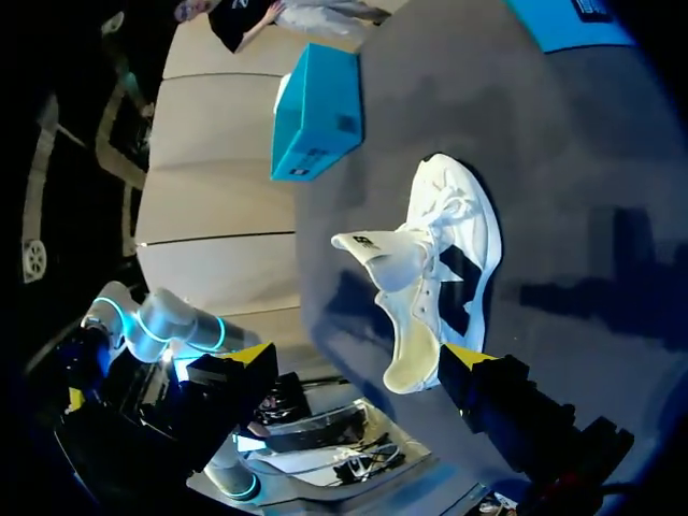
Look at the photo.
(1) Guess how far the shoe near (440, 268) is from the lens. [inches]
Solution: 8.3
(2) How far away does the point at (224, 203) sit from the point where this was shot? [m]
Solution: 1.442
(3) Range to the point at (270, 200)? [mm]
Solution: 1635
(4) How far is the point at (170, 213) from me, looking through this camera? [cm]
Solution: 121.1
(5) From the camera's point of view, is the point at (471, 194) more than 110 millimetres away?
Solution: yes
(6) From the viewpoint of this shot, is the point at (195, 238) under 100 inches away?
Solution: yes
